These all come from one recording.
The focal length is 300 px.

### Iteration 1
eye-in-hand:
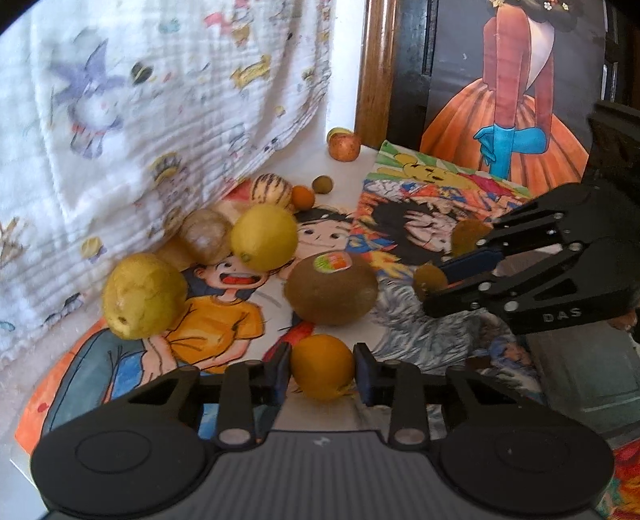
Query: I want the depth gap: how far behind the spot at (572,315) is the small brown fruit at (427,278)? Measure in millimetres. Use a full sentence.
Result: From the camera, the small brown fruit at (427,278) is more distant than the spot at (572,315) by 94 mm.
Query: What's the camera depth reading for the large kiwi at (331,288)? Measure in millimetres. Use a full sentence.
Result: The camera sees the large kiwi at (331,288) at a depth of 175 mm.
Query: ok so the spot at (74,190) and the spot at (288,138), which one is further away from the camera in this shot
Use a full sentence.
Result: Depth comparison of the spot at (74,190) and the spot at (288,138): the farther is the spot at (288,138).

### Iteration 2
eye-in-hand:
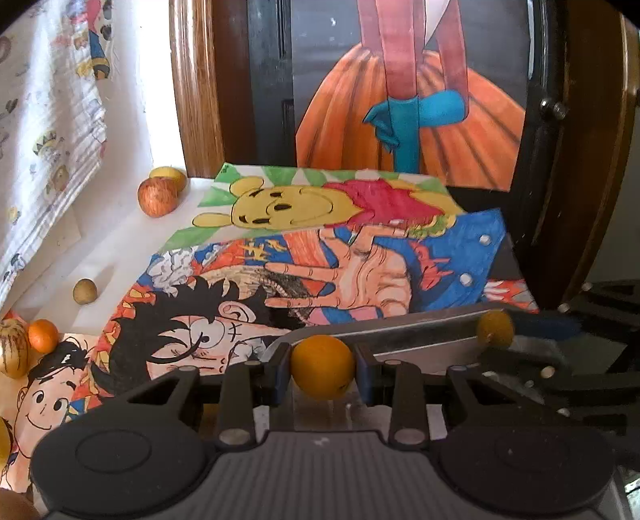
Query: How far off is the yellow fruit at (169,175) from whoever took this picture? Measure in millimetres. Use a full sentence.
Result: The camera is separated from the yellow fruit at (169,175) by 405 mm.
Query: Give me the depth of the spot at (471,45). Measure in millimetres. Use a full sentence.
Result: The distance between the lens and the spot at (471,45) is 491 mm.
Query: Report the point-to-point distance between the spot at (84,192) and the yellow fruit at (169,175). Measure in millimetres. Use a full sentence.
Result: The estimated distance from the yellow fruit at (169,175) to the spot at (84,192) is 141 mm.
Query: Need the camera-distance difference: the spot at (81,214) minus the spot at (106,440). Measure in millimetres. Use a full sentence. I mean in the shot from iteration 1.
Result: The range offset of the spot at (81,214) beyond the spot at (106,440) is 76 mm.
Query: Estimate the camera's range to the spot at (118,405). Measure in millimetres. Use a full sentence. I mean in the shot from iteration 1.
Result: The spot at (118,405) appears at a camera distance of 59 mm.
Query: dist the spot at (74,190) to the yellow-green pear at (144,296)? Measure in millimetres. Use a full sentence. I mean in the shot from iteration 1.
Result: The real-world distance between the spot at (74,190) and the yellow-green pear at (144,296) is approximately 73 mm.
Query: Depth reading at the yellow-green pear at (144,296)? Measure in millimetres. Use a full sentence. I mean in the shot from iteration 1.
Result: Seen from the camera, the yellow-green pear at (144,296) lies at a depth of 149 mm.
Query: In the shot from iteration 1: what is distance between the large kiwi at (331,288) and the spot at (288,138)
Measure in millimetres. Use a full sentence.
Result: The direct distance between the large kiwi at (331,288) and the spot at (288,138) works out to 281 mm.
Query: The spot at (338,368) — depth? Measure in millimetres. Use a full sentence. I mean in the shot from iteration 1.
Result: The camera sees the spot at (338,368) at a depth of 123 mm.
